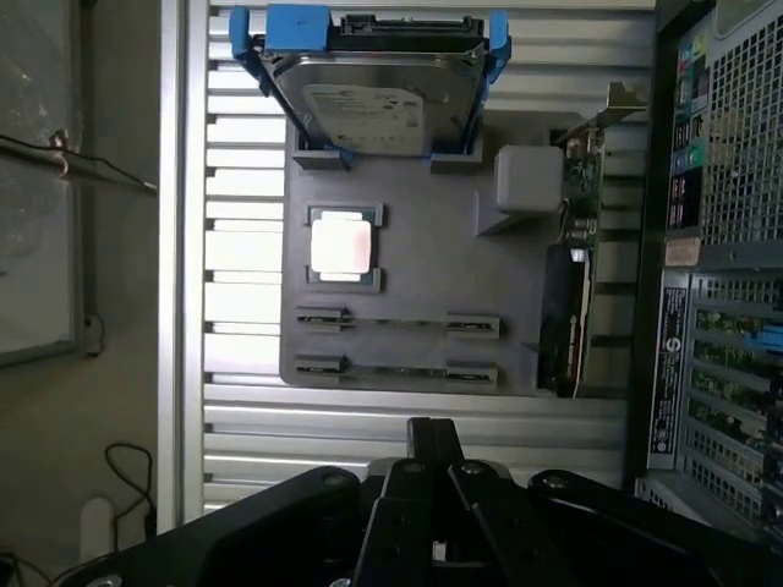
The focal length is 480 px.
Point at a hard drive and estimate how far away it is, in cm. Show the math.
Location: (373, 104)
Edges: (254, 78), (489, 85)
Size in the image = √((489 − 254)² + (85 − 78)²) = 235 px
Actual size ≈ 11.1 cm
Distance from the camera = focal length × actual size ÷ size in the image = 480 × 11.1 ÷ 235 = 22.7 cm
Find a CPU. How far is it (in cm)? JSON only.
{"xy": [340, 243], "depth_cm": 34.1}
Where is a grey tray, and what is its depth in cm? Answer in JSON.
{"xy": [404, 264], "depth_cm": 35.3}
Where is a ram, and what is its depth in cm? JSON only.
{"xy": [399, 371], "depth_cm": 35.8}
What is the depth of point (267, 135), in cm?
36.4
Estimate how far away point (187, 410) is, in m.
0.377
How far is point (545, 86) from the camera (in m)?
0.350
